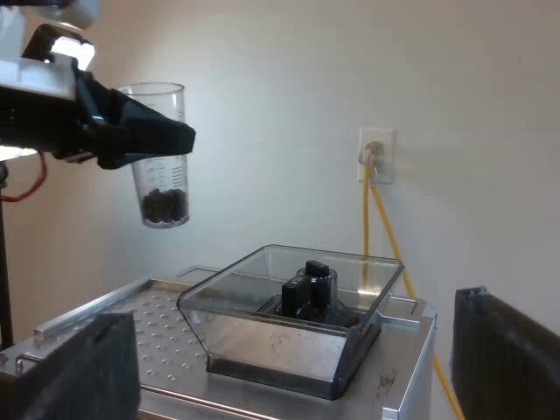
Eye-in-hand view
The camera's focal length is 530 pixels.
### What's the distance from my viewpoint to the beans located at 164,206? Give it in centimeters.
44.6

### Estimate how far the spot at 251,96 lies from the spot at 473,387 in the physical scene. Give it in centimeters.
123.8

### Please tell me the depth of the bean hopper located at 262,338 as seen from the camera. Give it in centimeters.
35.1

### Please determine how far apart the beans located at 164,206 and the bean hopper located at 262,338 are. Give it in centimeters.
15.6

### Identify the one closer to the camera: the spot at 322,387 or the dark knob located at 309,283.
spot at 322,387

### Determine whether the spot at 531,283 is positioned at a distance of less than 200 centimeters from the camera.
Yes.

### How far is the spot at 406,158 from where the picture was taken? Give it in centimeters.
119.1

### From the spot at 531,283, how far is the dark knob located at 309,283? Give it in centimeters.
88.0

